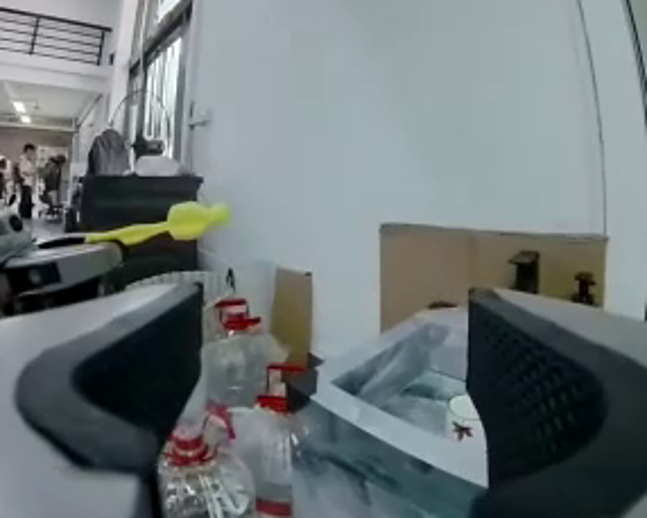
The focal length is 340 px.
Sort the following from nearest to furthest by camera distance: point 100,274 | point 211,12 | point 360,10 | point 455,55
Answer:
1. point 100,274
2. point 455,55
3. point 360,10
4. point 211,12

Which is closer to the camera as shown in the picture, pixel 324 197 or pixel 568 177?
pixel 568 177

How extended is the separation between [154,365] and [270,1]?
5.862 feet

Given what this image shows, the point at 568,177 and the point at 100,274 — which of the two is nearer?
the point at 100,274

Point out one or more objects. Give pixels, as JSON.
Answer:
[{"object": "basin", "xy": [385, 467]}]

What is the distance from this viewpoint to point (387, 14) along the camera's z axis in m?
0.903

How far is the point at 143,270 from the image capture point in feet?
4.219

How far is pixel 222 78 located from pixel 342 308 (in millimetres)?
1433

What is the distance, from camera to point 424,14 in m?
0.816

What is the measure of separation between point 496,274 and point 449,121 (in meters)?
0.426

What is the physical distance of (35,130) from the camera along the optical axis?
16.292 ft

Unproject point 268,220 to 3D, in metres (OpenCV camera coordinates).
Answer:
(-0.251, -0.166, 1.546)

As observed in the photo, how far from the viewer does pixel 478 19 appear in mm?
712

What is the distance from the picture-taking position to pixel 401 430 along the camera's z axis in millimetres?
485

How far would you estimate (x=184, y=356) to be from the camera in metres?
0.090

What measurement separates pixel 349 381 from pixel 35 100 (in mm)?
7285

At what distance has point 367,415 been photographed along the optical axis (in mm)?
526

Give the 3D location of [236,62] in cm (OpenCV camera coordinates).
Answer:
(-49.4, -104.2, 160.9)
